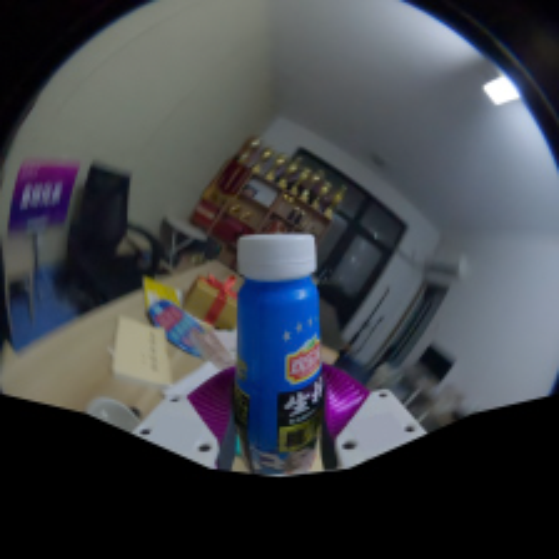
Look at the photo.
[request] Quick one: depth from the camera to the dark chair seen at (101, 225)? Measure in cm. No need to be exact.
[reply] roughly 96 centimetres
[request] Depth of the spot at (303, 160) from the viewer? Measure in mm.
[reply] roughly 3162 millimetres
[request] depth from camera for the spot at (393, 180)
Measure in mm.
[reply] roughly 3011 millimetres
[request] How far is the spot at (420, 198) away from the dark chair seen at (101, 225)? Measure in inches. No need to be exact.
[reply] roughly 160 inches
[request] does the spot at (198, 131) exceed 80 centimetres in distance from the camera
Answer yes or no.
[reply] yes
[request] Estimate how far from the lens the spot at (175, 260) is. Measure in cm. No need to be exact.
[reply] roughly 234 centimetres
